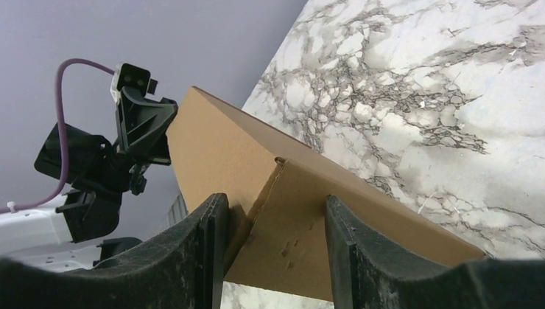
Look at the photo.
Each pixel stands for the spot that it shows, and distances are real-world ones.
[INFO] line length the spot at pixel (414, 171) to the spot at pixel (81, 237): 45.0 centimeters.
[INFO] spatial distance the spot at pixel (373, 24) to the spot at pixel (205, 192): 38.7 centimeters.
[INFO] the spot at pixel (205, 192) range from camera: 18.8 centimeters.
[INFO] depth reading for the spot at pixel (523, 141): 23.0 centimeters.
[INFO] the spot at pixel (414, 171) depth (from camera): 29.7 centimeters.
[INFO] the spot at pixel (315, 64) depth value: 54.8 centimeters.
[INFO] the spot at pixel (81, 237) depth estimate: 46.3 centimeters.
